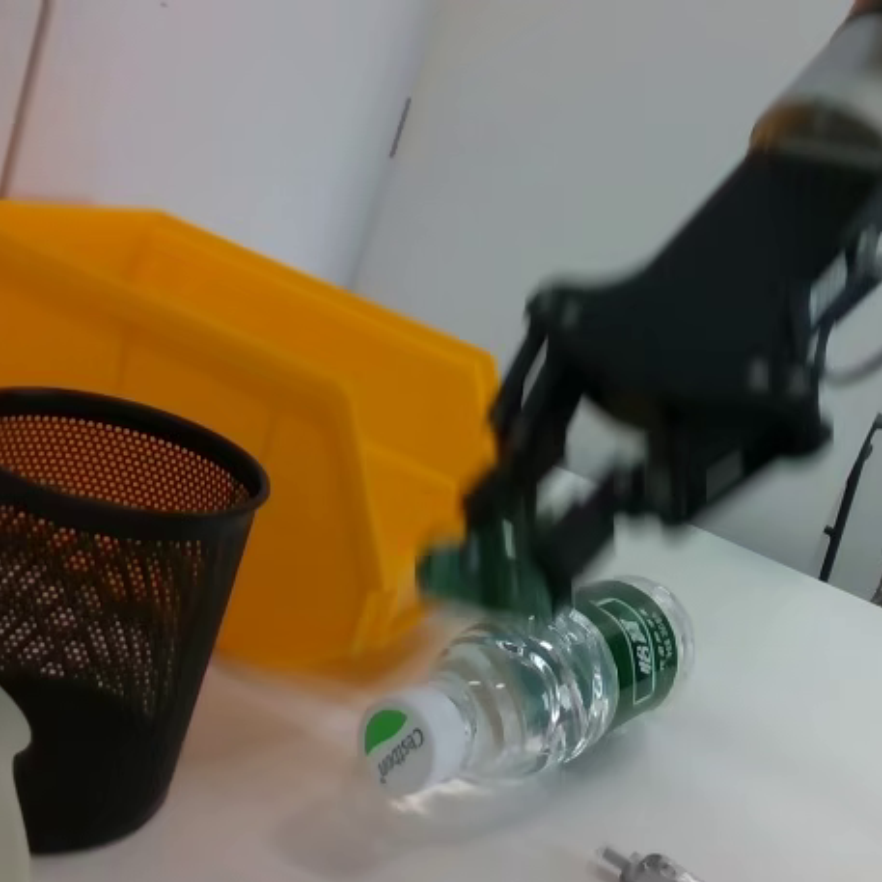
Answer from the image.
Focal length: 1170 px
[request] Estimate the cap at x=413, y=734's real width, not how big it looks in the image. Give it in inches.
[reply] approx. 1.3 in
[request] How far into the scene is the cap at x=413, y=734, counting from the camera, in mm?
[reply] approx. 365 mm
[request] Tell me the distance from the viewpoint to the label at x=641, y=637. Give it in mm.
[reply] approx. 455 mm
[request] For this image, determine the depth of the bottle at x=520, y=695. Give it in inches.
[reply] approx. 15.6 in
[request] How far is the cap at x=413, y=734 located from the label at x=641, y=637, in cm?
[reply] approx. 11.9 cm
